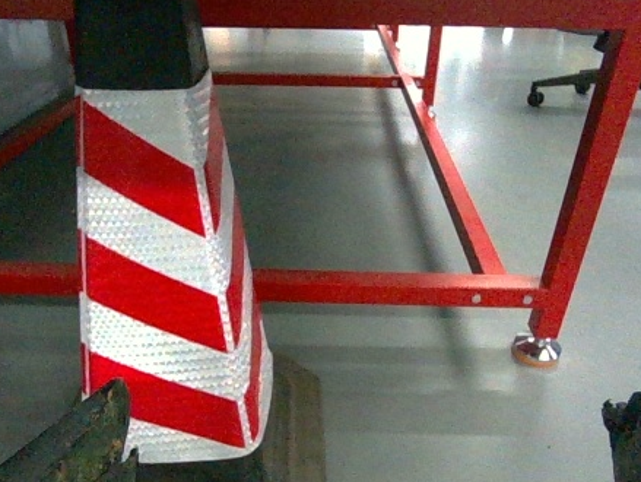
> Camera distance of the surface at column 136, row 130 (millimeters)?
528 mm.
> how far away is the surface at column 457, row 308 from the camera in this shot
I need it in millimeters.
1124 mm.
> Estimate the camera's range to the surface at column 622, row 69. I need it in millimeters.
745 mm.
